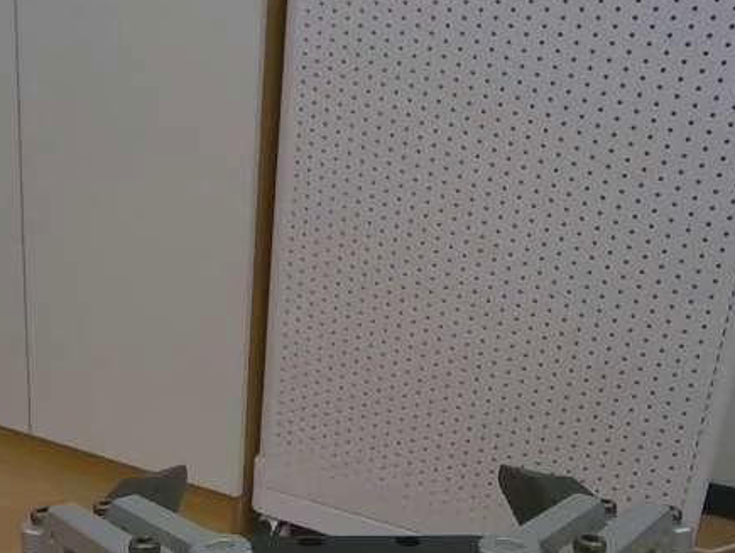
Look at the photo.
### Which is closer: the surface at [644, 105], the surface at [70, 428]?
The surface at [644, 105].

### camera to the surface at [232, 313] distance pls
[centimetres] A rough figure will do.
Around 85 centimeters.

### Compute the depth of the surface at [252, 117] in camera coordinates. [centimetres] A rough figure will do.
Around 81 centimeters.

